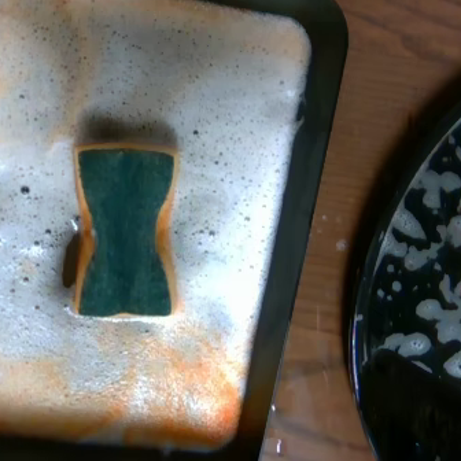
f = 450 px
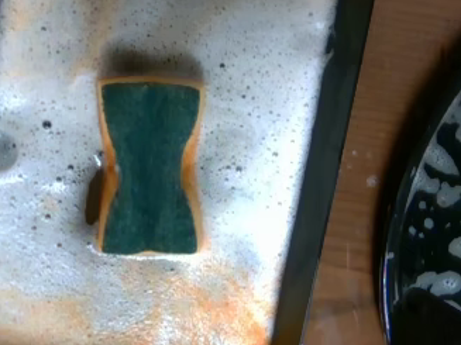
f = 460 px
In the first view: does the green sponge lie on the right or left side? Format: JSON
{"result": "left"}
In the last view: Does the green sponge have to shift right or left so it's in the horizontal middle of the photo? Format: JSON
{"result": "right"}
